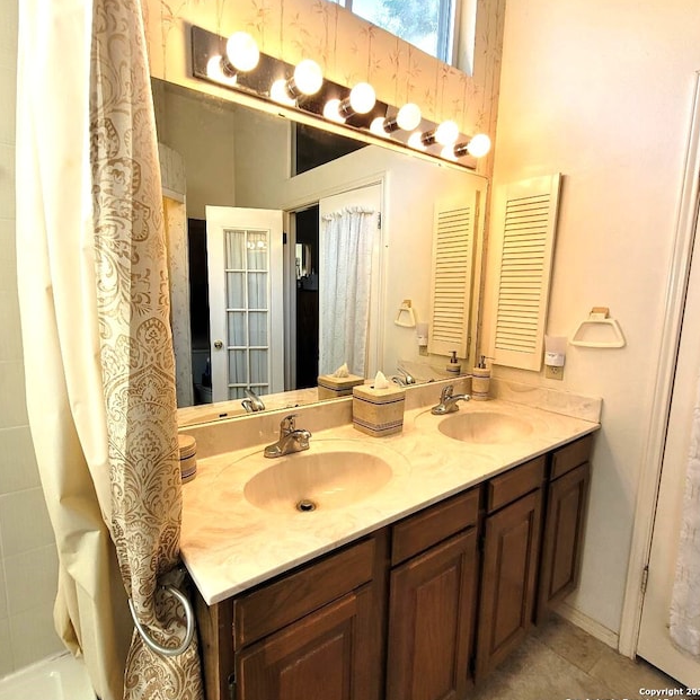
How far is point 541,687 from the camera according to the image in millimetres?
1396

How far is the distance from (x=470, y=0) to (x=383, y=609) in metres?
2.25

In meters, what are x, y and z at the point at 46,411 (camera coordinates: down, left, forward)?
(0.12, 0.61, 0.79)

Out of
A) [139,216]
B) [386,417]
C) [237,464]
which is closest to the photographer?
[139,216]

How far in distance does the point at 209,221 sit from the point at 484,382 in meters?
1.35

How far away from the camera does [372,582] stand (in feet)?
3.01

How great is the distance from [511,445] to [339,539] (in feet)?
2.50

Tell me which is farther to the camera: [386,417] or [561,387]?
[561,387]

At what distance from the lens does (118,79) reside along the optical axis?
620mm

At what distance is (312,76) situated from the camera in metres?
1.16

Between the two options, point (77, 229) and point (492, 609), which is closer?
point (77, 229)

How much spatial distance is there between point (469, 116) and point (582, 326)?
3.33 ft

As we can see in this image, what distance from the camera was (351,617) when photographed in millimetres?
885

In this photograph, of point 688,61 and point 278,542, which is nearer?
point 278,542

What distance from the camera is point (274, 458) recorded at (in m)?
1.16

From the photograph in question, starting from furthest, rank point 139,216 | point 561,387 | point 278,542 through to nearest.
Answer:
point 561,387 → point 278,542 → point 139,216

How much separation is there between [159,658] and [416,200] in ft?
5.46

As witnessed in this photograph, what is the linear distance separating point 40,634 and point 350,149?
6.06ft

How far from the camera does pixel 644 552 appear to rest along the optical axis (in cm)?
146

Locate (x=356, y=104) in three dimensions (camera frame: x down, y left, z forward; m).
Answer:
(-0.80, -0.02, 1.28)

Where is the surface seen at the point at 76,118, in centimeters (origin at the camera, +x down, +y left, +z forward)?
(-38, 45, 65)

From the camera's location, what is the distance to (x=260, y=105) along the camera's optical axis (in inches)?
46.9

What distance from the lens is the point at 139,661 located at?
0.82 m
